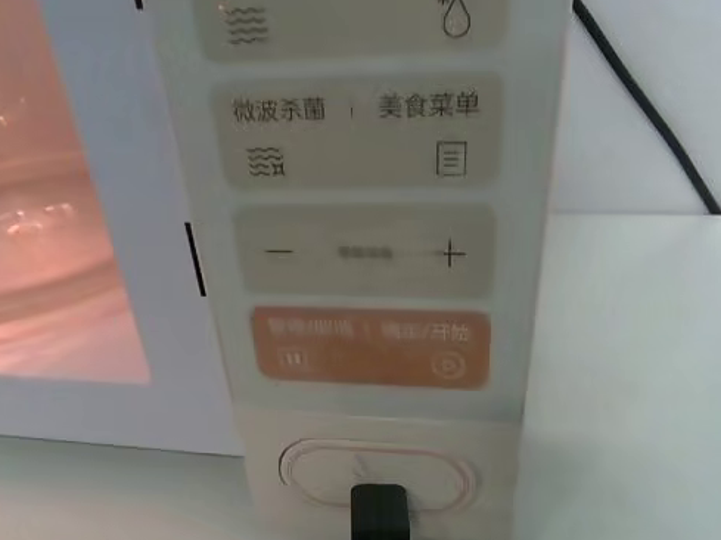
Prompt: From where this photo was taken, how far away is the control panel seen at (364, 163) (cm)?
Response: around 12.5cm

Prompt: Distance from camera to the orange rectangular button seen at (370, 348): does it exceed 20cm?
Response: no

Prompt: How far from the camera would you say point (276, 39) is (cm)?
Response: around 11.6cm

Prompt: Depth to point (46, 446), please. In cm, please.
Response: around 24.8cm

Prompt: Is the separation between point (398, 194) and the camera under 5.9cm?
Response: no

